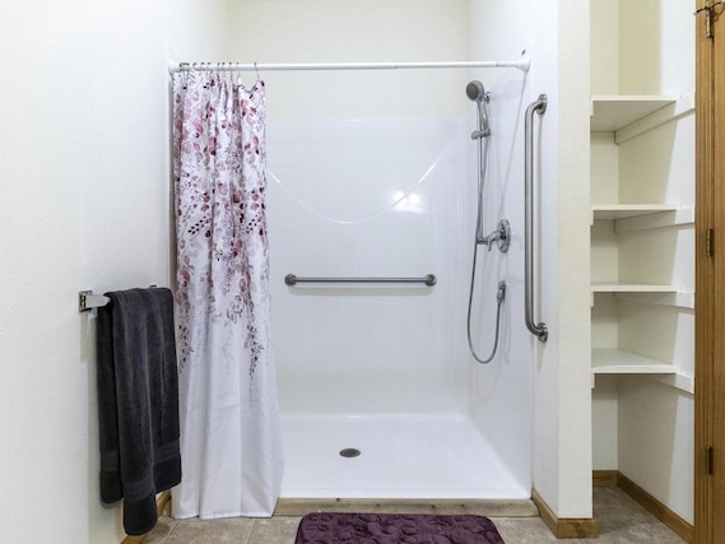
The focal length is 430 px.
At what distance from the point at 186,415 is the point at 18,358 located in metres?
0.78

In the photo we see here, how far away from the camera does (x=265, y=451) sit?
1.63 meters

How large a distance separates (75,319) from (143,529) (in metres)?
0.63

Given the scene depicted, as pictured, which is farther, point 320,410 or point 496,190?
point 320,410

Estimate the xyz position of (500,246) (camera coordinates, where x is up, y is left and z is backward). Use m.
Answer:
(0.12, -0.66, -2.10)

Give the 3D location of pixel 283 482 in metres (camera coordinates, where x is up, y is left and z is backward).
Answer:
(-0.88, 0.33, -1.82)

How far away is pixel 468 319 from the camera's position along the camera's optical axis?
250 centimetres

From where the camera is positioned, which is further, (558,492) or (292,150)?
(292,150)

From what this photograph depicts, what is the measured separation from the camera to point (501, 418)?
2.09 m

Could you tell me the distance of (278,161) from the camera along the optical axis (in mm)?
2612

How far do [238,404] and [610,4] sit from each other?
2.33 m

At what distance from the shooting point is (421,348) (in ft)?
8.74

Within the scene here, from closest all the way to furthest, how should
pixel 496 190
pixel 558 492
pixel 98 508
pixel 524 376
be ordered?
pixel 98 508 → pixel 558 492 → pixel 524 376 → pixel 496 190

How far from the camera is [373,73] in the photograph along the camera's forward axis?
104 inches

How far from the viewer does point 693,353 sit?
155 centimetres

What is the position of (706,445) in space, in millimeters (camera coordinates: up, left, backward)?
(-571, -1132, -1455)

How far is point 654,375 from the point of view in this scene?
1.74m

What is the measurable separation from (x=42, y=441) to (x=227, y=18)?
2.51 m

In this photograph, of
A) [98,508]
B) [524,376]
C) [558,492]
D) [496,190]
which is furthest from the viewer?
[496,190]

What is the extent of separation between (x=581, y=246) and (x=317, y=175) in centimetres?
158

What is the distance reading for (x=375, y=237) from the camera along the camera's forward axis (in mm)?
2641

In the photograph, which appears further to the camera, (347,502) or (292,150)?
(292,150)

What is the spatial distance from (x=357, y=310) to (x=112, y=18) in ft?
6.04
